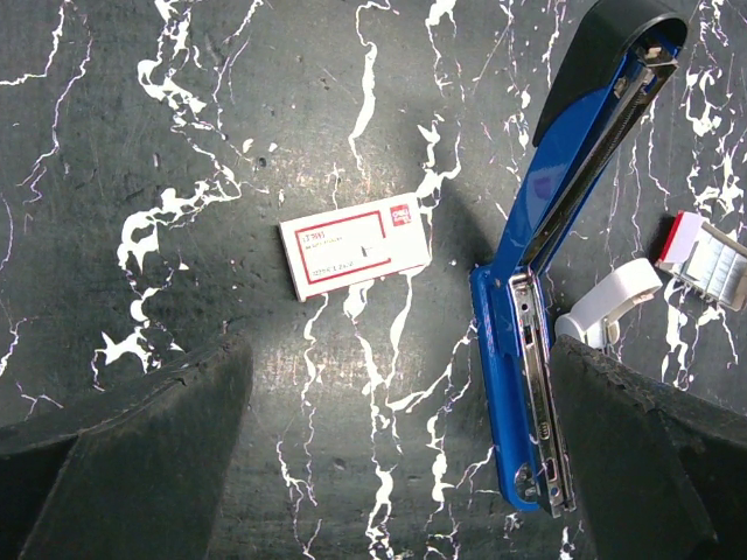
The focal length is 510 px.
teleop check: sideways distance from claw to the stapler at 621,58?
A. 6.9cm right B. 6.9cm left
A

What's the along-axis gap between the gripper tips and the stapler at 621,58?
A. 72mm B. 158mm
A

